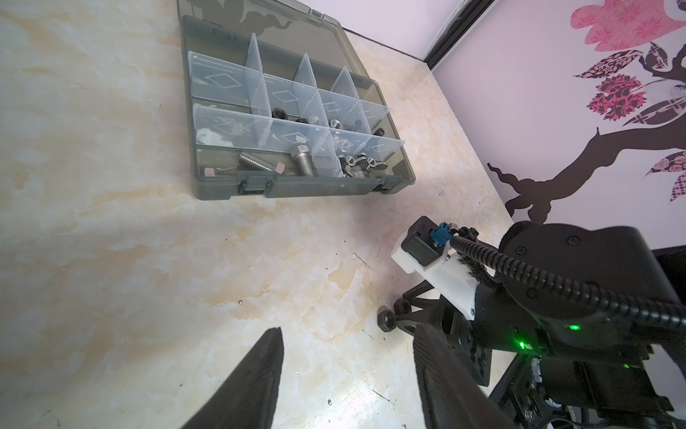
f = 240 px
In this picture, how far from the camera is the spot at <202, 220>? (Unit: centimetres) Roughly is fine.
approx. 24 centimetres
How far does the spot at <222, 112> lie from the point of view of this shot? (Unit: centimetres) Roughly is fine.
approx. 23 centimetres
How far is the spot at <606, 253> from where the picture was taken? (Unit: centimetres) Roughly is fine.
approx. 13 centimetres
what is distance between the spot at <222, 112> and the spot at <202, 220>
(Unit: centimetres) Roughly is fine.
approx. 10 centimetres
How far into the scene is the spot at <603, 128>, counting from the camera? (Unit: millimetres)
approx. 535 millimetres
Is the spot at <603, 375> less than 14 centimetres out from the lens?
no
